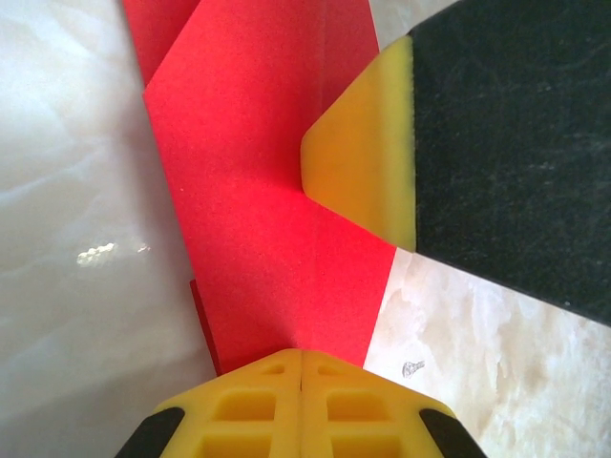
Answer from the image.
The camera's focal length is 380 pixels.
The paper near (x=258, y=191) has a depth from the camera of 10 cm.
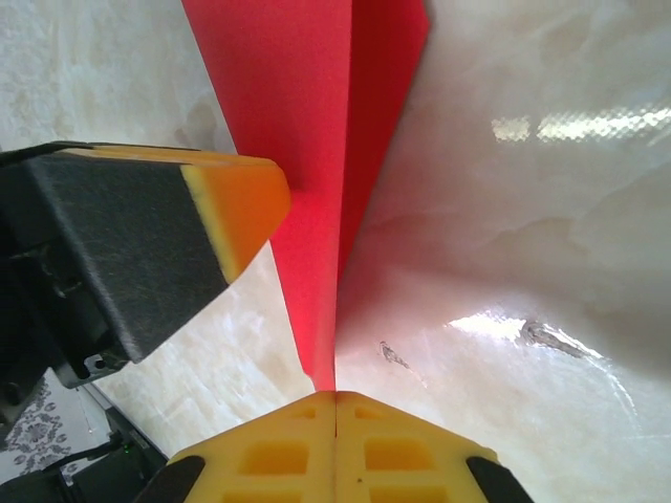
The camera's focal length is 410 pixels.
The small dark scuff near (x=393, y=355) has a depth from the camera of 14 cm.
